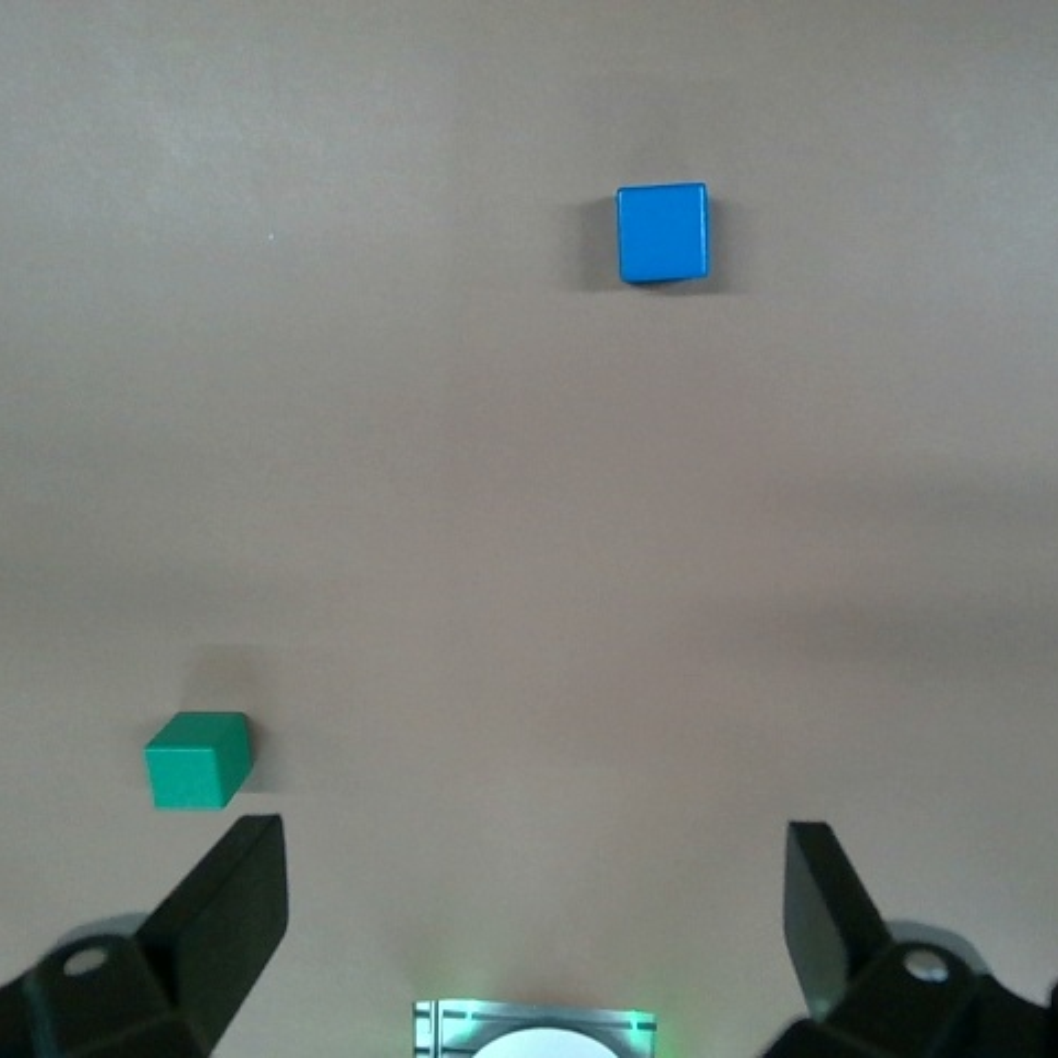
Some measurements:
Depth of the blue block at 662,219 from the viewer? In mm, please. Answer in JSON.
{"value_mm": 467}
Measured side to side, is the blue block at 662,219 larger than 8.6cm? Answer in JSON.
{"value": false}
